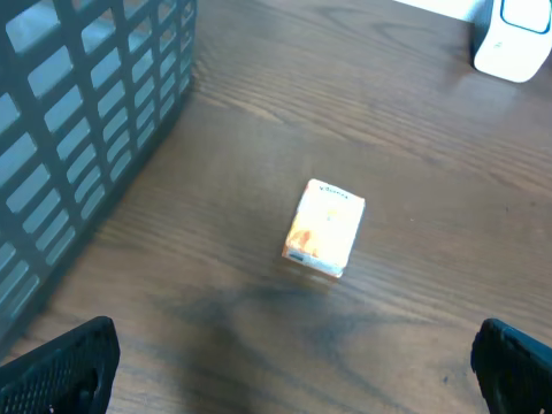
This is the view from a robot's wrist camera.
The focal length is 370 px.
The extra depth of the small box at (x=324, y=225) over the surface at (x=75, y=38) is thirteen centimetres.
The extra depth of the surface at (x=147, y=179) over the basket at (x=27, y=150) is sixteen centimetres.
The extra depth of the surface at (x=362, y=299) over the surface at (x=14, y=250) is ten centimetres.
The extra depth of the surface at (x=468, y=388) over the surface at (x=75, y=113) is eight centimetres.
The image puts the surface at (x=178, y=82) at a depth of thirty-two centimetres.
